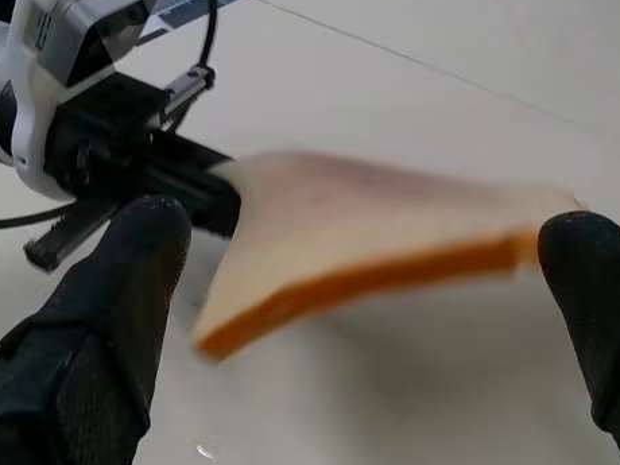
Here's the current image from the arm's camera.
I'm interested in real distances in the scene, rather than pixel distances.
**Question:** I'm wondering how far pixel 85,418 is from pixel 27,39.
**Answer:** 19.8 cm

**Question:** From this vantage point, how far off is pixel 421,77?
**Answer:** 44.3 cm

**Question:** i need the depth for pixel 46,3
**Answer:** 19.1 cm

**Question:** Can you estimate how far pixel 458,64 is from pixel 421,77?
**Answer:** 3.4 cm

